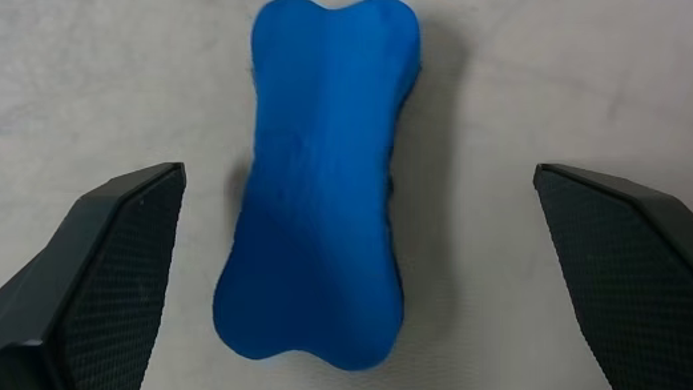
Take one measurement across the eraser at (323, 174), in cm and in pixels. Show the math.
Actual span ≈ 6.7 cm
Edge pixels: (303, 350), (344, 6)
Span in the image = √((344 − 303)² + (350 − 6)²) = 346 px
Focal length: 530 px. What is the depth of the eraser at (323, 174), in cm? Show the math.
Depth = focal length × actual span ÷ span in the image = 530 × 6.7 ÷ 346 = 10.3 cm
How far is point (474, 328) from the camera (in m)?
0.102
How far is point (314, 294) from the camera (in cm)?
9.3
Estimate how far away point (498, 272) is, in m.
0.105
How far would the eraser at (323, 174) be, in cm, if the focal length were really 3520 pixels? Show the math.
Depth = focal length × actual span ÷ span in the image = 3520 × 6.7 ÷ 346 = 68.2 cm
